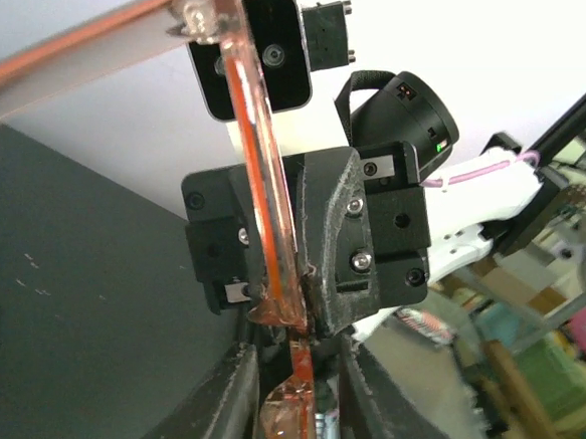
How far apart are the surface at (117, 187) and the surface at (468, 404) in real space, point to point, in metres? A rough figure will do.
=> 0.79 metres.
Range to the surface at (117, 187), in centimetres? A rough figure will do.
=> 65 centimetres.
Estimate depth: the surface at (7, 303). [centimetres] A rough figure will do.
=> 41 centimetres.
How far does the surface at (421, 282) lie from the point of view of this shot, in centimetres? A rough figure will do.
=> 16 centimetres.
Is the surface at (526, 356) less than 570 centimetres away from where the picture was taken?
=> Yes.
